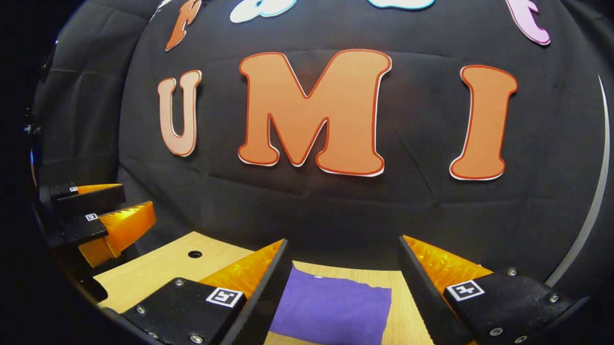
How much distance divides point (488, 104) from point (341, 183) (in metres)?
0.403

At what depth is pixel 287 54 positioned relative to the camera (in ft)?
1.354

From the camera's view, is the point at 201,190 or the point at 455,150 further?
the point at 201,190

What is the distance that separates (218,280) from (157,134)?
0.760 meters

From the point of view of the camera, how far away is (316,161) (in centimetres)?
47.4

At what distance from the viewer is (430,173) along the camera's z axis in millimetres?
417

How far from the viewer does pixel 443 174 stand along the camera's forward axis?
1.340 ft

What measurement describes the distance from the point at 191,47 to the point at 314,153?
559 mm

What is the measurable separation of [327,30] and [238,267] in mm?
503

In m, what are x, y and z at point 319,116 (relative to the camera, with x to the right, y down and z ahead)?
(0.024, -0.132, 0.435)

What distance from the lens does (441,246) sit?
484mm

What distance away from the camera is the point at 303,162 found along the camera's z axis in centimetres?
48.5

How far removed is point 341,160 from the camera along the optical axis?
0.458m

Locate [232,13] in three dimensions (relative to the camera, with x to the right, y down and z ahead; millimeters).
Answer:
(-246, -513, 434)

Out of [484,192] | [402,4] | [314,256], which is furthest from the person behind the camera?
[314,256]

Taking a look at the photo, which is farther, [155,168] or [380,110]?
[155,168]

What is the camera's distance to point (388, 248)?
529 mm

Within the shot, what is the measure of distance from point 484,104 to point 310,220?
53.5 cm

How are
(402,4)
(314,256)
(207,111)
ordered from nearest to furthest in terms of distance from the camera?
(402,4), (207,111), (314,256)

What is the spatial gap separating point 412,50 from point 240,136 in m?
0.463

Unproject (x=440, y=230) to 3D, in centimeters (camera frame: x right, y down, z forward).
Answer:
(33.8, 18.1, 46.4)

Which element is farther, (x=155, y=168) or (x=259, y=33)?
(x=155, y=168)

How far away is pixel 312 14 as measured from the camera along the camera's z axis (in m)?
0.376
